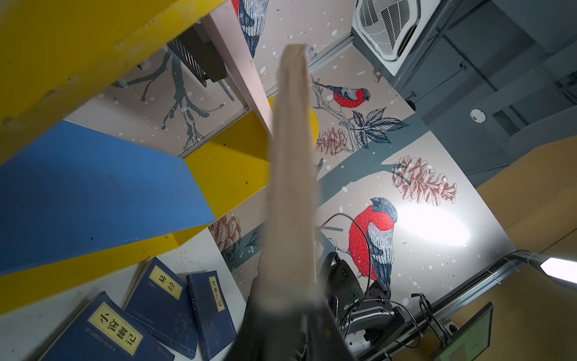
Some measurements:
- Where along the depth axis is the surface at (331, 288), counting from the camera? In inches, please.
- 11.5 in
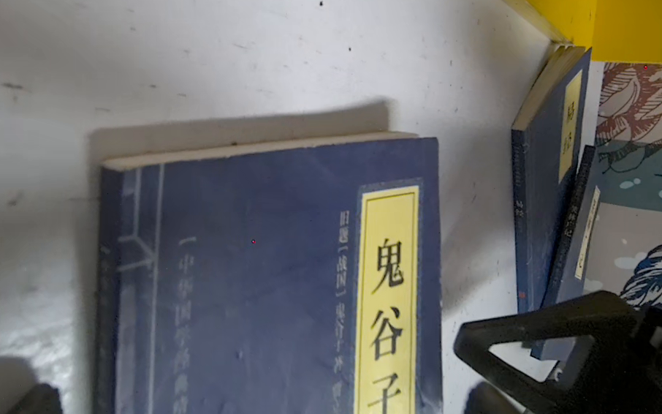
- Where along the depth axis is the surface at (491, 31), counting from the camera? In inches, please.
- 11.2 in
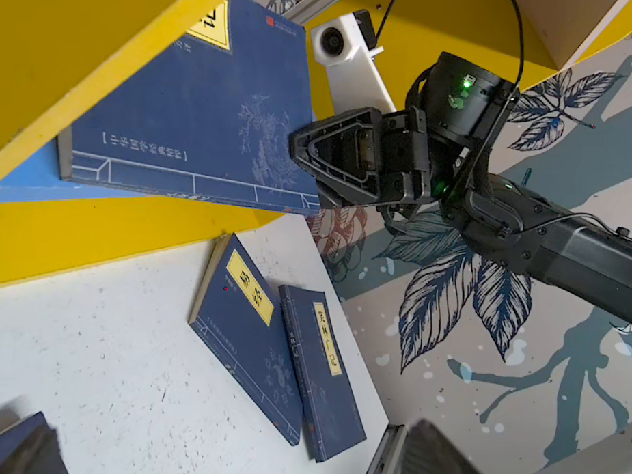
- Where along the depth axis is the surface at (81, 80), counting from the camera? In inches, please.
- 4.1 in
